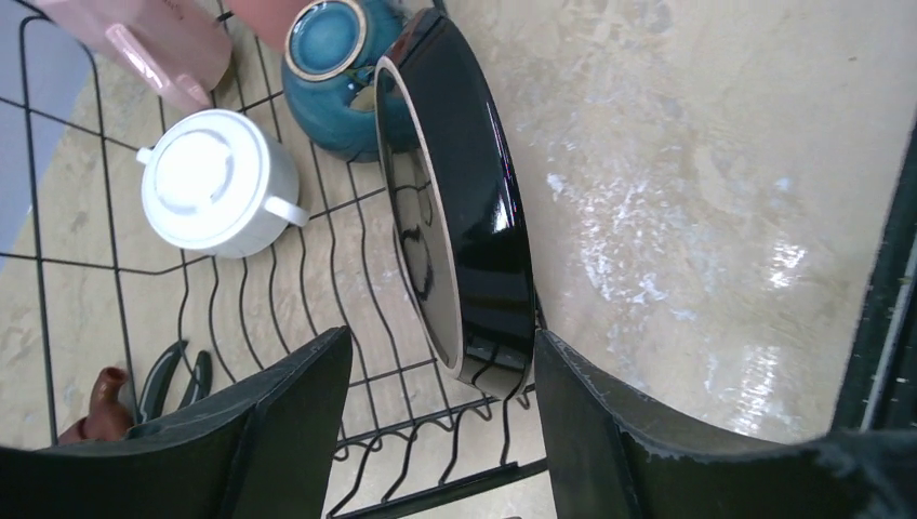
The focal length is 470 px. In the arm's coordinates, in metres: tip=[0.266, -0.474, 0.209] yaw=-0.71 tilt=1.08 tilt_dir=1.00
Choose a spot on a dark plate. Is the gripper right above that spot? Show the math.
Dark plate: pixel (477, 207)
Spot straight below the gripper: (474, 345)
Offset right in the image ≈ 0.009 m
Offset up in the image ≈ 0.048 m
Image right, in the arm's axes = (cos(yaw), sin(yaw)) = (cos(-0.71), sin(-0.71)) = (0.758, -0.652)
Image up, in the arm's axes = (-sin(yaw), cos(yaw)) = (0.652, 0.758)
Move = offset right × image right + offset up × image up = 0.009 × (0.758, -0.652) + 0.048 × (0.652, 0.758) = (0.038, 0.031) m
New position = tip + move = (0.266, -0.474) + (0.038, 0.031) = (0.304, -0.443) m
Distance to move = √(0.038² + 0.031²) = 0.049 m
Lined up (within 0.02 m)? 0.049 ≥ 0.02, so no
